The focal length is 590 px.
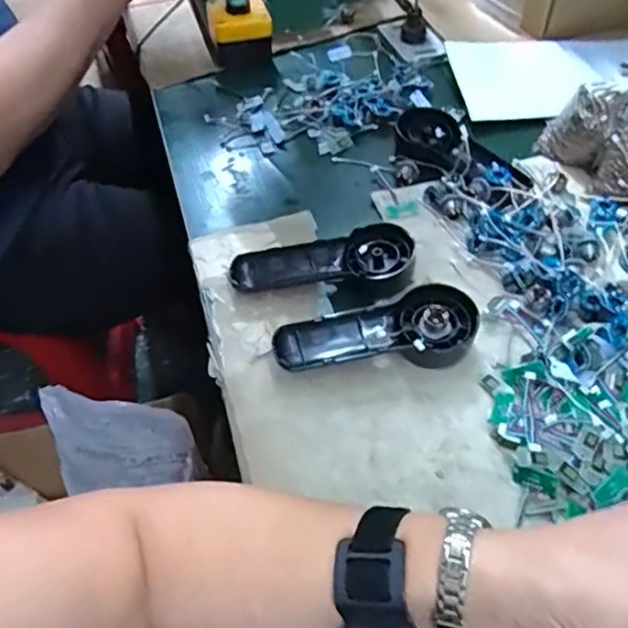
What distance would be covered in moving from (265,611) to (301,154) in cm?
45.5

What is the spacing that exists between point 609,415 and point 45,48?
59.2cm

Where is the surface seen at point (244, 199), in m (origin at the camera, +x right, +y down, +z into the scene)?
(-0.069, -0.114, 0.585)

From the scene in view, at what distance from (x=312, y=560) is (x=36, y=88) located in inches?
20.93

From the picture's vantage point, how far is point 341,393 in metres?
0.432

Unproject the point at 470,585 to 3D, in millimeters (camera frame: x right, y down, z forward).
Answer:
(71, 123, 266)

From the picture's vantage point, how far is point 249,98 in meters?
0.675

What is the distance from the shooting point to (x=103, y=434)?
78.4 centimetres

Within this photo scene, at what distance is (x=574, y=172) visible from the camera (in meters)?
0.585

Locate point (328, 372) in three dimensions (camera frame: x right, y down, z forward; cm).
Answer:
(1.1, 4.4, 44.2)

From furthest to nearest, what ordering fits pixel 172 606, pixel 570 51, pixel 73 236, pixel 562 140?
pixel 73 236 → pixel 570 51 → pixel 562 140 → pixel 172 606

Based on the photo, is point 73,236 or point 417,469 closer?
point 417,469

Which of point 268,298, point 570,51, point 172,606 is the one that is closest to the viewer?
point 172,606

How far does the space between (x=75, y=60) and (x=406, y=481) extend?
522 mm

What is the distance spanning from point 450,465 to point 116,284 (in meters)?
0.647

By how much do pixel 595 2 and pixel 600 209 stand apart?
1.043 ft

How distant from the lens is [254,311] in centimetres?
48.6

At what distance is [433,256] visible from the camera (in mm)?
513

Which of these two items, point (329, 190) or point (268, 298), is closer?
point (268, 298)

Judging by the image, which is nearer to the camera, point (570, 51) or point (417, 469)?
point (417, 469)

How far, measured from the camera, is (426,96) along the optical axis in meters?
0.678

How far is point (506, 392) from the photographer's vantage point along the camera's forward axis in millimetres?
423

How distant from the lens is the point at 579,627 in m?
0.240
